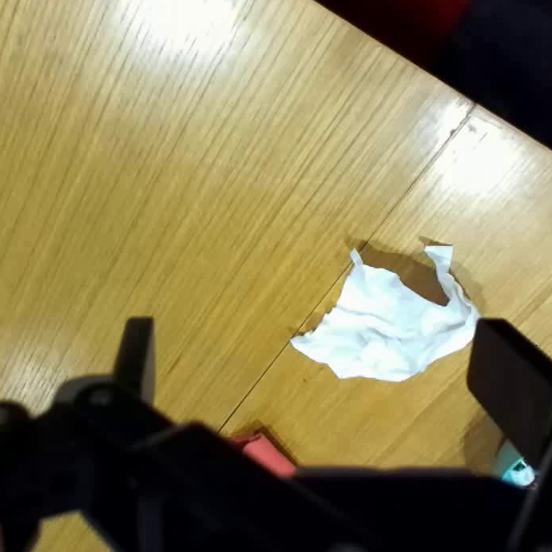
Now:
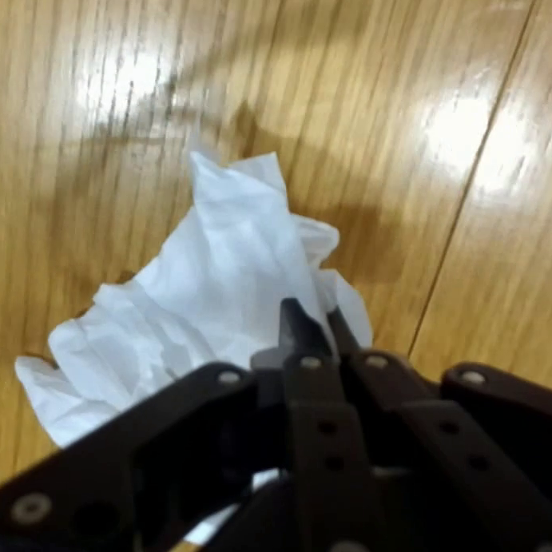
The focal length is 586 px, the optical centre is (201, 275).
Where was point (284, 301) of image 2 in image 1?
moved
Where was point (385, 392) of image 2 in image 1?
on the gripper
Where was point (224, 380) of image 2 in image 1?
on the gripper
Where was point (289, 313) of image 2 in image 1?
on the gripper
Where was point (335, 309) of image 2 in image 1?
on the gripper
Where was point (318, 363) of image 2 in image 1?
on the gripper
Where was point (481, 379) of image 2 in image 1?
on the gripper
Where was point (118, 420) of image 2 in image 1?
on the gripper
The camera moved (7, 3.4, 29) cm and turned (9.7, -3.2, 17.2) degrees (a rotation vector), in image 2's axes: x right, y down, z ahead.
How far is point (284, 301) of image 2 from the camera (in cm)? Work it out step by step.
Same point in image 1: it moved, so can't triangulate
Depth ≈ 16.6 cm
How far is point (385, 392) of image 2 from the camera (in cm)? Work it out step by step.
Same point in image 1: it moves with the camera, so can't triangulate
Depth ≈ 11.6 cm
